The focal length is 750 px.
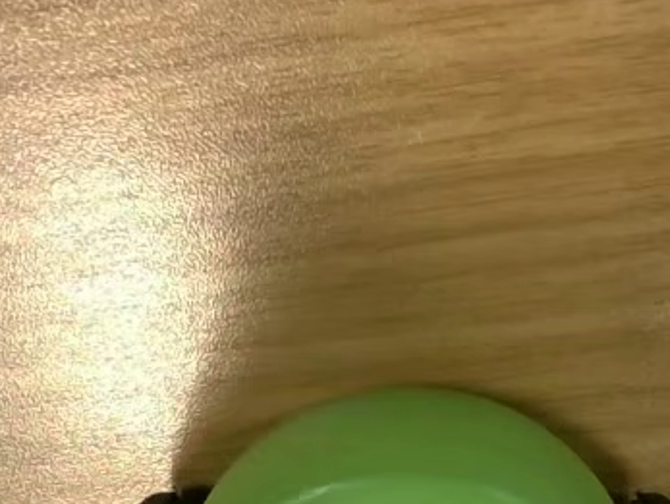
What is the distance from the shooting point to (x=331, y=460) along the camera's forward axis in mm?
79

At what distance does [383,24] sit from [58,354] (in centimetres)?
5.6

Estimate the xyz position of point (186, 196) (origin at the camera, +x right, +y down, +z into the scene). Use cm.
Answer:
(-1.7, -0.6, 8.8)

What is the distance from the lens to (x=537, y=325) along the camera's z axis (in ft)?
0.288

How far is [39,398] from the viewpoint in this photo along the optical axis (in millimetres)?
99

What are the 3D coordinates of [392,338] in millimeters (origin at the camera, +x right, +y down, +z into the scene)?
(7, 10, 90)

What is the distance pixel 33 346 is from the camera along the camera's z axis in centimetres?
9.6

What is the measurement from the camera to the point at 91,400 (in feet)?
0.321

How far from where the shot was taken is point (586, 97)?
80 millimetres

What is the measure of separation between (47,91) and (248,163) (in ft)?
0.077

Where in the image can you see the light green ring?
(418,503)

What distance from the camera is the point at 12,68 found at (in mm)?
86

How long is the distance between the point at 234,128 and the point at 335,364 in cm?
3.0

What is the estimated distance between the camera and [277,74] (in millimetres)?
83
